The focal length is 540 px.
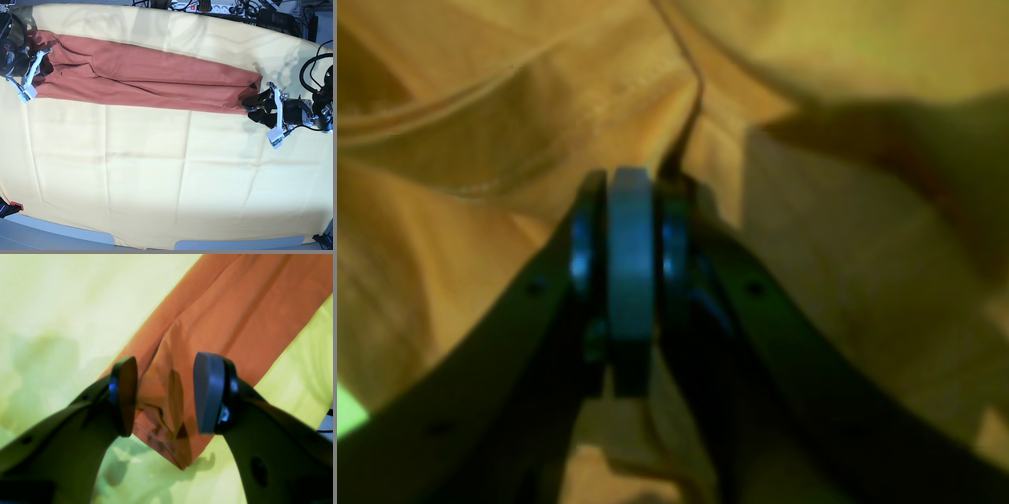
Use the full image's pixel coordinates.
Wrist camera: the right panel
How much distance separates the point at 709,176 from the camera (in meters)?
0.128

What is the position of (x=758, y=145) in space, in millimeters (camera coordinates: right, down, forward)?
(20, -25, 127)

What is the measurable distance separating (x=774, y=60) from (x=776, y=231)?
3.9 centimetres

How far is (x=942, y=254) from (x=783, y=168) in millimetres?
40

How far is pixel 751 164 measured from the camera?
12.7 cm

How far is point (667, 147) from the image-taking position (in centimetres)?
12.7

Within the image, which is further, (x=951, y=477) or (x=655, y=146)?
(x=655, y=146)

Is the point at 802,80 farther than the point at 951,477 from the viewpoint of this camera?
Yes

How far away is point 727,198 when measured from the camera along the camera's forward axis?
128 mm

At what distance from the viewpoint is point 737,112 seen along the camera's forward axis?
0.127 m

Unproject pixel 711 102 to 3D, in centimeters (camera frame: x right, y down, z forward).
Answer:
(0.9, -3.5, 12.7)

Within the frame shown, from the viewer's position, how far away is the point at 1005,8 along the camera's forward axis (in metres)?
0.119

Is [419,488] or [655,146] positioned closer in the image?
[419,488]

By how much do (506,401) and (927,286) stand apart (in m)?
0.099

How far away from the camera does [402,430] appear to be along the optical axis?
2.20 inches

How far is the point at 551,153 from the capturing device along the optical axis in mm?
133
